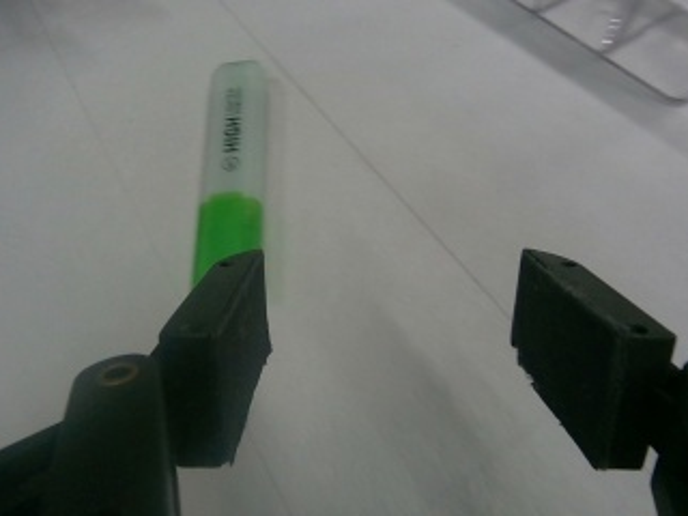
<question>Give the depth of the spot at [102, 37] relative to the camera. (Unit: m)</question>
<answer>About 0.26 m</answer>
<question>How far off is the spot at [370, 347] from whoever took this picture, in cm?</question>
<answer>About 16 cm</answer>
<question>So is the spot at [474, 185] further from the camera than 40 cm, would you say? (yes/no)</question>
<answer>No</answer>
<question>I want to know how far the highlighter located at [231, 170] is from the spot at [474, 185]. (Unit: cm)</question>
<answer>About 10 cm</answer>
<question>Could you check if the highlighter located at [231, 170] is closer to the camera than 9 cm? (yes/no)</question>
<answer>No</answer>
